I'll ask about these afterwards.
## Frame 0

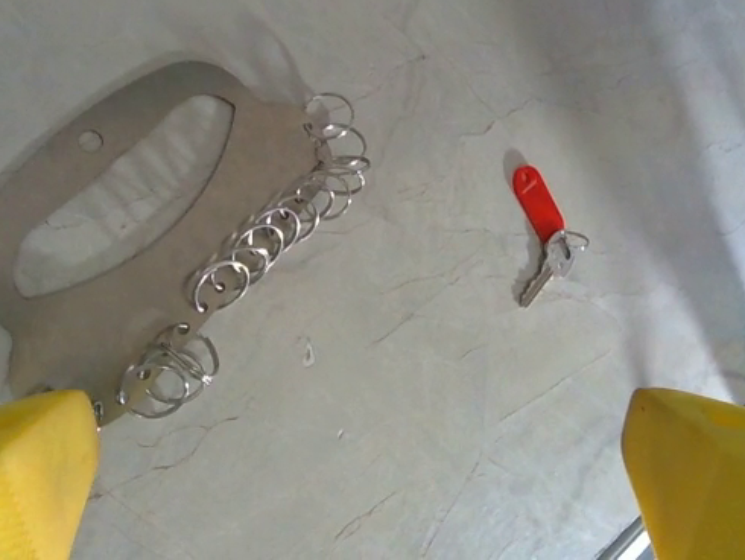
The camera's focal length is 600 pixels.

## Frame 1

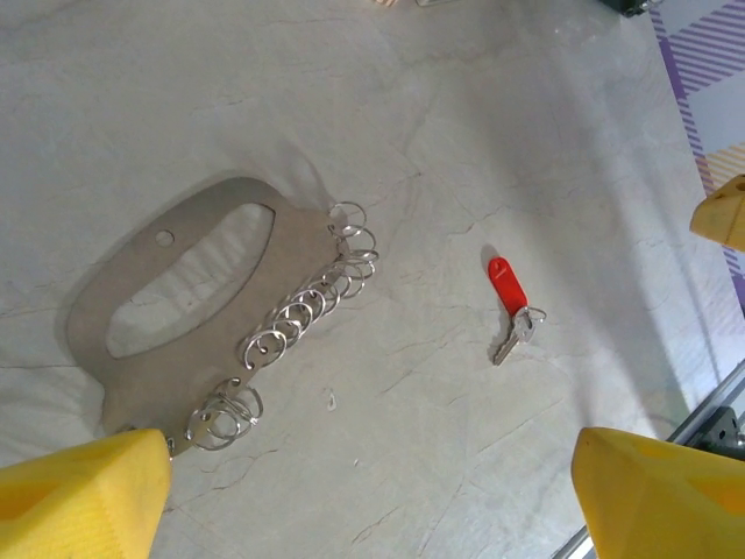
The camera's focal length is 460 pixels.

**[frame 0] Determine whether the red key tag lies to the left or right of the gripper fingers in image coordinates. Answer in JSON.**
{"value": "right"}

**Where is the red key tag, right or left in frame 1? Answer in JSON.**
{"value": "right"}

